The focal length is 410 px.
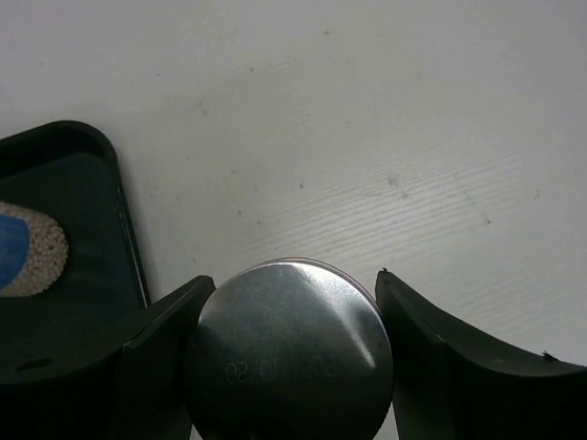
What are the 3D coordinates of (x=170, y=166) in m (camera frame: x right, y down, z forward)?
(-0.086, -0.037, 0.293)

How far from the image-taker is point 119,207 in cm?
26.4

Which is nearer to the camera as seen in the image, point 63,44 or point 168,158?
point 168,158

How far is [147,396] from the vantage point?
0.296 feet

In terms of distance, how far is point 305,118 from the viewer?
290 millimetres

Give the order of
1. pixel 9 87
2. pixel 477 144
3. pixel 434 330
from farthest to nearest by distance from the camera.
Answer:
pixel 9 87 → pixel 477 144 → pixel 434 330

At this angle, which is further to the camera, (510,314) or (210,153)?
(210,153)

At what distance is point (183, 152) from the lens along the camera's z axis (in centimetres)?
29.4

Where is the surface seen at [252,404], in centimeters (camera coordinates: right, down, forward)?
(-1.0, 4.5, 9.9)

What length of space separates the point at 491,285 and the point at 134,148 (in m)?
0.259

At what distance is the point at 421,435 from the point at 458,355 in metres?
0.029

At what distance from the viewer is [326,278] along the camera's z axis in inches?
4.13

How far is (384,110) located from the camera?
28.6 centimetres

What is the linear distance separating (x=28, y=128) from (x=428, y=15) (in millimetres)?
305

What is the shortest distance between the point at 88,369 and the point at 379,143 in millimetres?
243

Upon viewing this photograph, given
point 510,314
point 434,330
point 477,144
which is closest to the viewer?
point 434,330

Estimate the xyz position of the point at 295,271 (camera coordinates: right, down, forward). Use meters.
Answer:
(0.001, 0.013, 0.106)

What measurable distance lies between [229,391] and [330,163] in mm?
202

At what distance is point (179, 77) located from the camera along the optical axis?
12.07 inches

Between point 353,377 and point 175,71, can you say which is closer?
point 353,377

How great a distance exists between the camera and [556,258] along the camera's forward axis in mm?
254

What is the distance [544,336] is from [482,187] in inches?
3.97

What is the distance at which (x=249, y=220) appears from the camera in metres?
0.279
